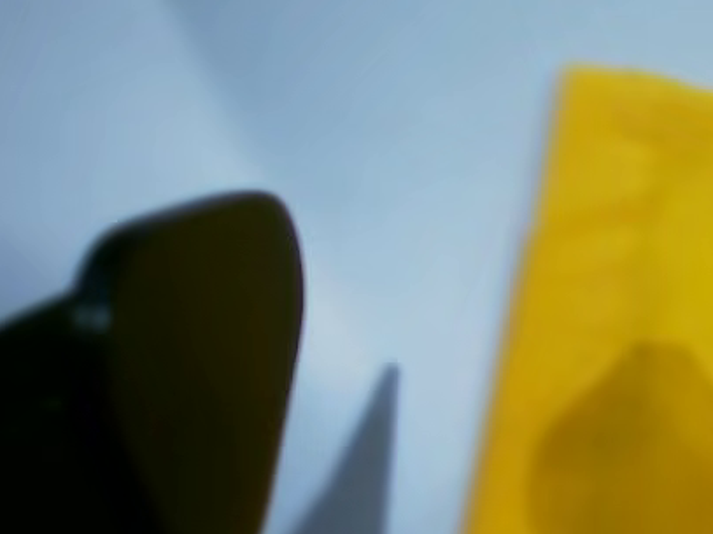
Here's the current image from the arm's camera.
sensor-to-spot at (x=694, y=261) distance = 17.3 cm.
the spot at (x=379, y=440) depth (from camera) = 17.6 cm.
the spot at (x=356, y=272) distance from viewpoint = 18.6 cm.
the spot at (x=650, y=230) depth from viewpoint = 17.6 cm.
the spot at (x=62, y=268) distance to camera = 19.7 cm.
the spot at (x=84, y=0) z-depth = 21.3 cm.
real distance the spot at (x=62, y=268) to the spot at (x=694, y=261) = 11.7 cm.
